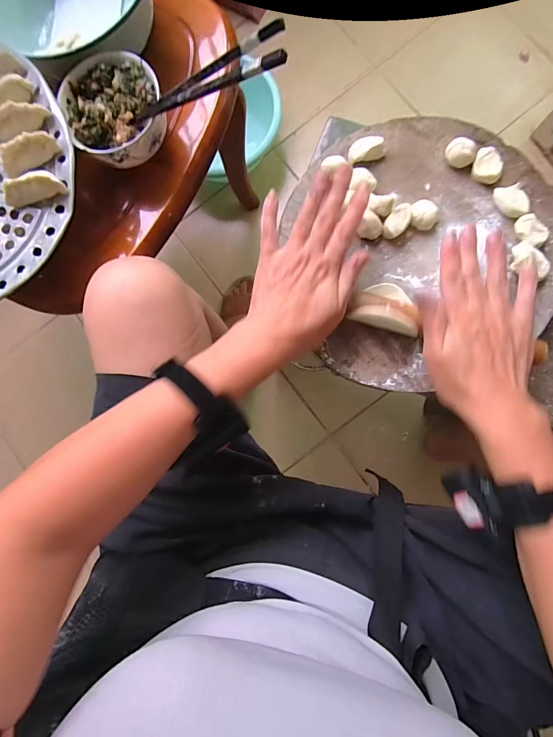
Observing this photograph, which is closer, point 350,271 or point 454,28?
point 350,271

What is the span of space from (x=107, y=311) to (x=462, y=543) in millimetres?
411

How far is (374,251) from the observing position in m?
0.381

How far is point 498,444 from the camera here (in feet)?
0.936

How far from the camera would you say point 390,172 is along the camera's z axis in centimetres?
38.1

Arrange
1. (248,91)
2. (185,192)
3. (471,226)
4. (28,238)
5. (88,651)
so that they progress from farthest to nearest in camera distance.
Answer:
(248,91), (185,192), (28,238), (471,226), (88,651)

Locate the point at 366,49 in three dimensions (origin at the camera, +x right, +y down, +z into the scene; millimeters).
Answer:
(208, -740, 851)

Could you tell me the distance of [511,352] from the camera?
307 millimetres

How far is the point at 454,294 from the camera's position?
32.6cm

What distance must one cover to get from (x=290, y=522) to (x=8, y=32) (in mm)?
664

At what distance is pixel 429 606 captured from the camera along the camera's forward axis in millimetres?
355

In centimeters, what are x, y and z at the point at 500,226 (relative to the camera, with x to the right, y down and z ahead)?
(22.6, -14.3, 37.0)

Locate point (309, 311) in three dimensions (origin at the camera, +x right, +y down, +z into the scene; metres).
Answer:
(0.028, -0.049, 0.317)

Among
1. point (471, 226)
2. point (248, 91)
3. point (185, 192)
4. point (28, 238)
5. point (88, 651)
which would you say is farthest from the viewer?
point (248, 91)

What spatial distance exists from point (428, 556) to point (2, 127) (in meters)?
0.601

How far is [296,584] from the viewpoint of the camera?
32.4cm

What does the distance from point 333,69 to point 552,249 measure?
2.608 ft

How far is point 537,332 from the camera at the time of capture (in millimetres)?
360

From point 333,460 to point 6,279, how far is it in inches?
25.37

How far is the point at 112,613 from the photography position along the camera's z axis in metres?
0.312

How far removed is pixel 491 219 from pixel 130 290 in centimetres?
35.8

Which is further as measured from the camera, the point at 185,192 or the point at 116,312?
the point at 185,192

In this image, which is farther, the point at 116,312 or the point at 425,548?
the point at 425,548
